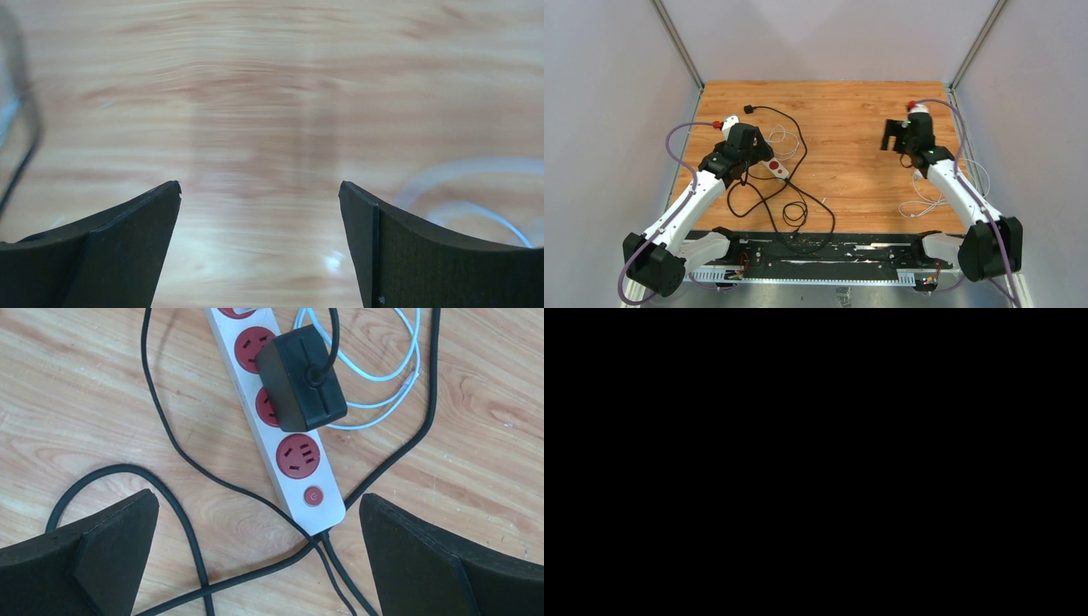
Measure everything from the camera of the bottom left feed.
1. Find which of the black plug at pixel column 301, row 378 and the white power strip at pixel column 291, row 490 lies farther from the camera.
the white power strip
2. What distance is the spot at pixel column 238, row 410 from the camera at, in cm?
approx. 29.7 cm
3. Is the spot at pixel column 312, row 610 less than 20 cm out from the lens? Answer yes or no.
no
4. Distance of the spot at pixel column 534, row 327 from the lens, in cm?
approx. 35.9 cm
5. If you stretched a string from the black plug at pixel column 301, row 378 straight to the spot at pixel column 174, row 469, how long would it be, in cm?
approx. 13.9 cm
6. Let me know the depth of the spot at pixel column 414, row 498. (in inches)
approx. 13.4 in
